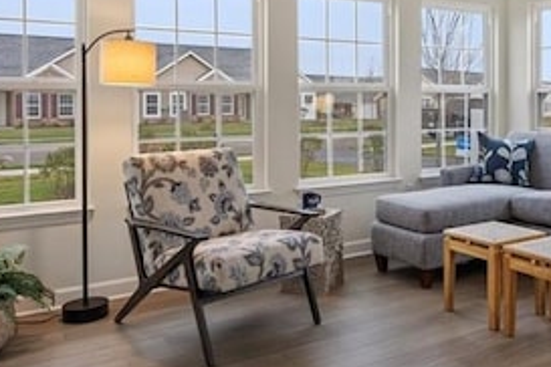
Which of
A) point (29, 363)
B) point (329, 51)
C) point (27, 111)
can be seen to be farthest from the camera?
point (329, 51)

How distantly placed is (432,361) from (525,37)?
3.32 m

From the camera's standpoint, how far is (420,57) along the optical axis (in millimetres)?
4780

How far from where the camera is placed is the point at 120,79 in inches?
131

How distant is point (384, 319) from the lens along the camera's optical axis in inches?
132

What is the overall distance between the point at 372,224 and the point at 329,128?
78 centimetres

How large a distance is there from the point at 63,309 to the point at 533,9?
13.6 ft

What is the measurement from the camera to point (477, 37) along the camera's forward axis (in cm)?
510

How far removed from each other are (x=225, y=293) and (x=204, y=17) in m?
1.89

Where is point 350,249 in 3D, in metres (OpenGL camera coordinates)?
(0.57, -0.47, -4.63)

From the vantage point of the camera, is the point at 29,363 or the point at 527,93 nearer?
the point at 29,363

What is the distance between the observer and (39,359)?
3148mm

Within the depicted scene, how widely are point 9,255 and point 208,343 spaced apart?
1.18 m

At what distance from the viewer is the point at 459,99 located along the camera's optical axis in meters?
5.10

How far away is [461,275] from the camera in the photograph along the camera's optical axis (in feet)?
13.5

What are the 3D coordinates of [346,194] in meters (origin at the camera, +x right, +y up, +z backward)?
(0.54, -0.07, -4.58)

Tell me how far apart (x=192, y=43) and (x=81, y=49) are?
0.67 metres

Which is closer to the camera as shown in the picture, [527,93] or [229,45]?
[229,45]

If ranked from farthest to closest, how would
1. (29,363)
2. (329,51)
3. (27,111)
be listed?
(329,51)
(27,111)
(29,363)

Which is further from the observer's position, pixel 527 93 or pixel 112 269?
pixel 527 93

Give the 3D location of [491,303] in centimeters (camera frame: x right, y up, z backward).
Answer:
(111, -61, -310)

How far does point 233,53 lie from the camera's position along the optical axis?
4.16 metres

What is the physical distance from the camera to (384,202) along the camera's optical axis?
13.8ft
